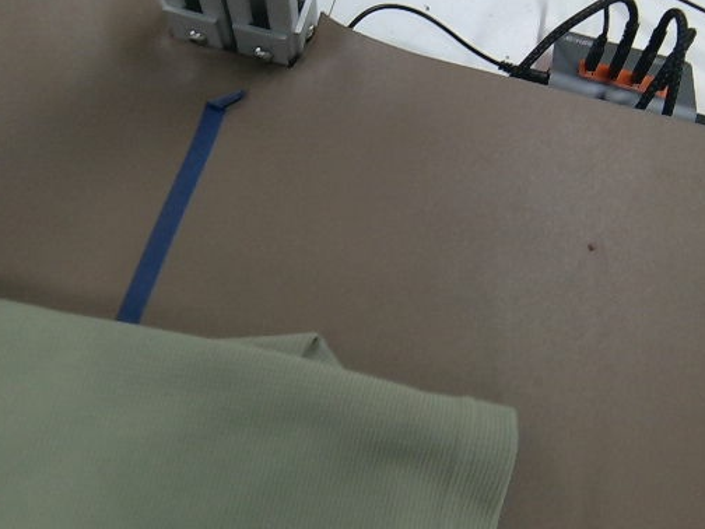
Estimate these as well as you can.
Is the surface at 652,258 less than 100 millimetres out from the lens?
No.
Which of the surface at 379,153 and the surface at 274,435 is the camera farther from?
The surface at 379,153.
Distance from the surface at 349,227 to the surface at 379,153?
Roughly 40 millimetres.
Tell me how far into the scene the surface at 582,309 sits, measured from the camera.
Roughly 282 millimetres.
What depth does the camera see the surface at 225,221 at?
Roughly 290 millimetres.
